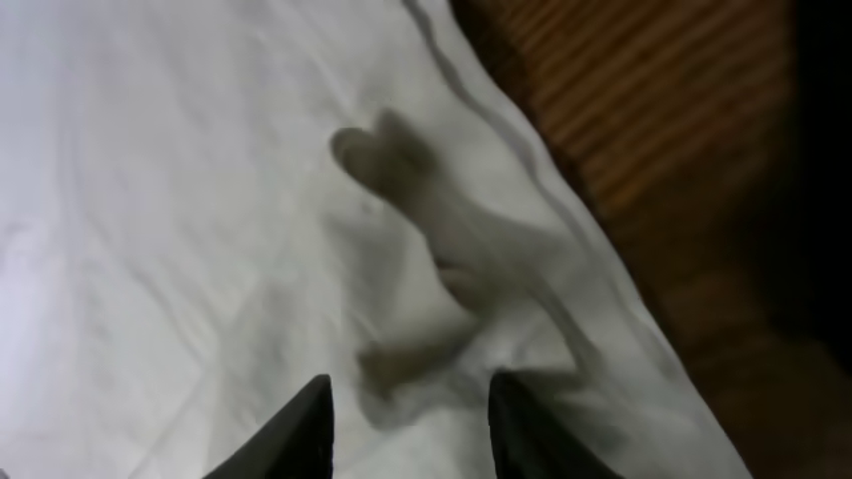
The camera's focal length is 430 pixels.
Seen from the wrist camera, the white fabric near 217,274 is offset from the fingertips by 0.067 m to the left.
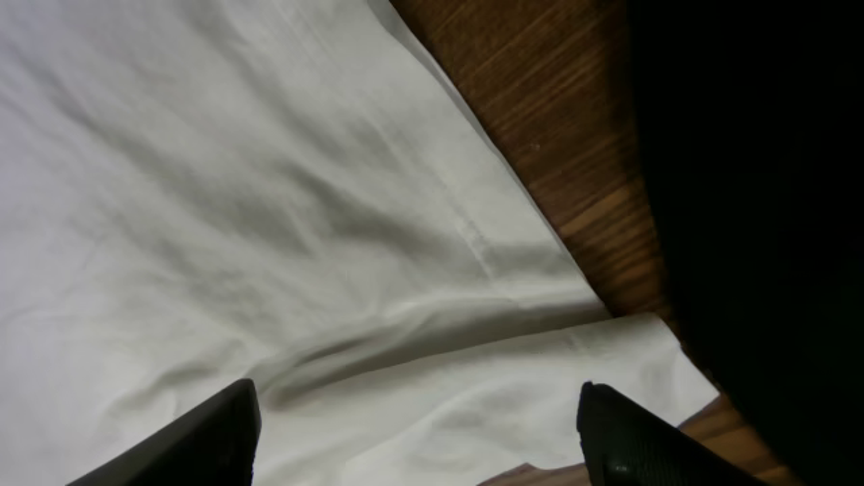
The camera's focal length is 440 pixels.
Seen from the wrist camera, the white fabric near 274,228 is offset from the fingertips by 0.060 m to the left.
